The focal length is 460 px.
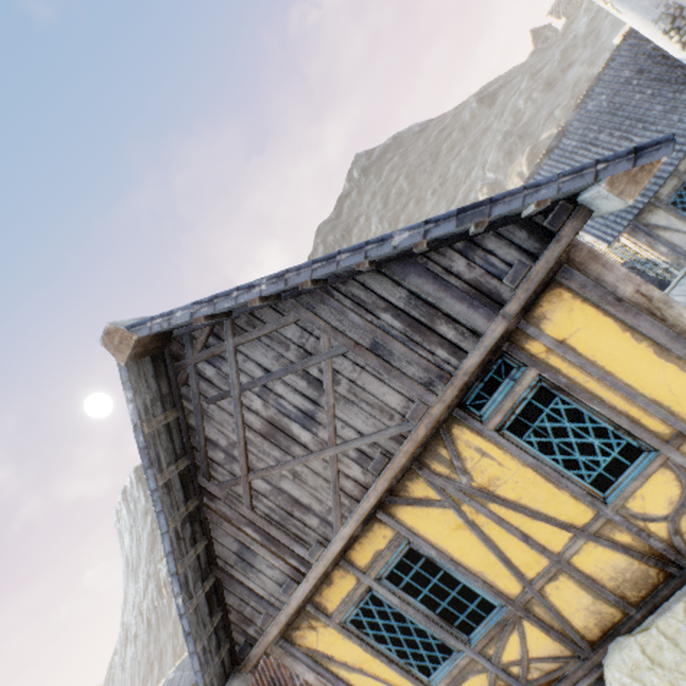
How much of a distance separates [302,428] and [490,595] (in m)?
2.78

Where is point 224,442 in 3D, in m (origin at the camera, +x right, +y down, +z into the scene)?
(-1.31, 1.11, 4.99)

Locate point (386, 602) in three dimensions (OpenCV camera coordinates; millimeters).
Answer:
(499, 3041, 5143)

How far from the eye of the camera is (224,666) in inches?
204

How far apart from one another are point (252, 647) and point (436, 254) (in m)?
4.98

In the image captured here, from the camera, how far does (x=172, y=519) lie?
15.1 ft

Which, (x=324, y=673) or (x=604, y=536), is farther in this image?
(x=324, y=673)

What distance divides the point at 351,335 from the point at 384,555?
8.33 ft

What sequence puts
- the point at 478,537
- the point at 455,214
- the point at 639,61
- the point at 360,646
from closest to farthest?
the point at 455,214
the point at 478,537
the point at 360,646
the point at 639,61

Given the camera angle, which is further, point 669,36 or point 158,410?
point 669,36

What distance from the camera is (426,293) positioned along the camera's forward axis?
14.1 ft

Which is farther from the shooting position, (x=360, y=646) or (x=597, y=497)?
(x=360, y=646)

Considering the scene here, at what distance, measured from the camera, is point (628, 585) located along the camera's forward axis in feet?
14.9

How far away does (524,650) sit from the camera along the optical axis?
4.86 m

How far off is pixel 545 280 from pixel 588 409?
1305mm

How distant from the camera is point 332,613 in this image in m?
5.31

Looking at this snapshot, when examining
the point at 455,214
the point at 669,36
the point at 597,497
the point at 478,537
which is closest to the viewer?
the point at 455,214

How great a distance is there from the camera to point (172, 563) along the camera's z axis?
15.0 ft

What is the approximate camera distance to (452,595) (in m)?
4.96

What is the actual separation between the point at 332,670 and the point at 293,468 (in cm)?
282

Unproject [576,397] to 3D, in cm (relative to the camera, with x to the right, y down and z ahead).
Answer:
(223, 54, 443)

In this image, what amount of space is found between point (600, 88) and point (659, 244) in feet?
17.8

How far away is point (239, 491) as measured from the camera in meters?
5.04
